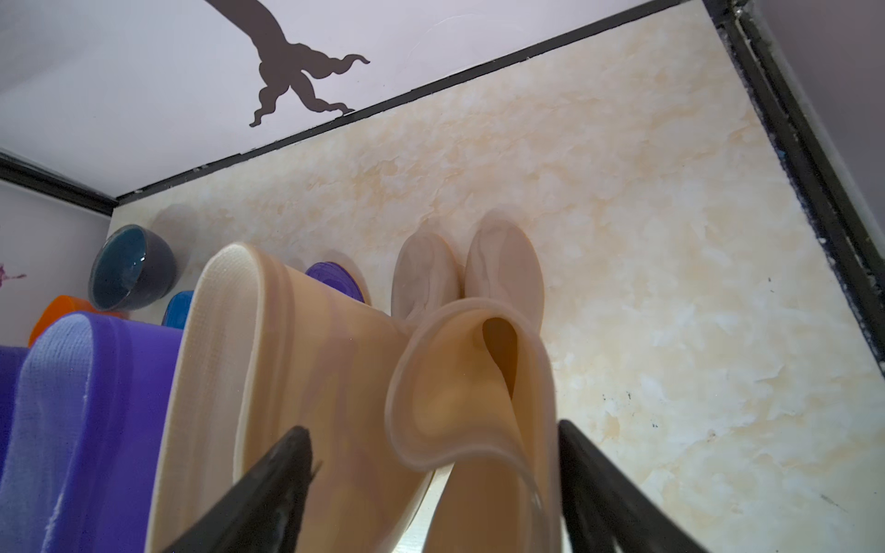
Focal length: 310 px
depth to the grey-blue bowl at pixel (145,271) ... 0.501 m.
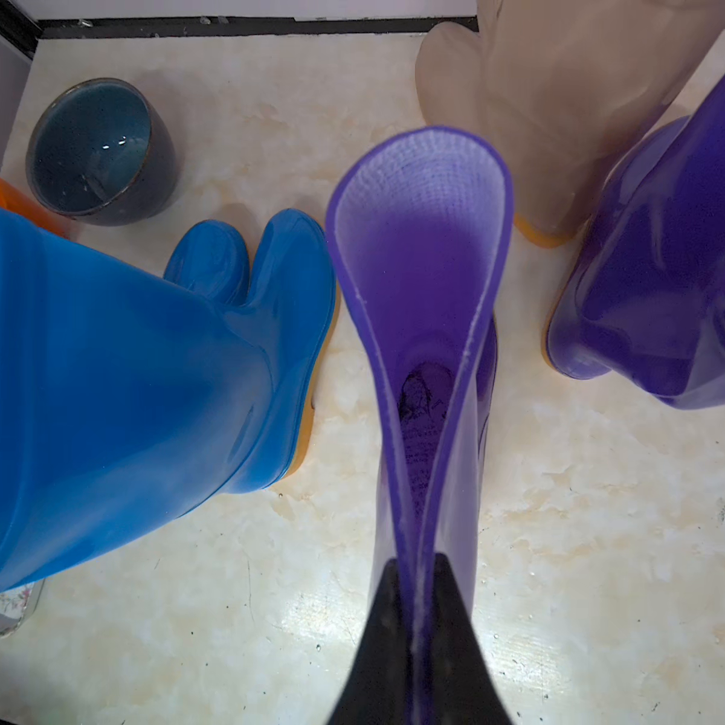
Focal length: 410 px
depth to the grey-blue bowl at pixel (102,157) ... 0.450 m.
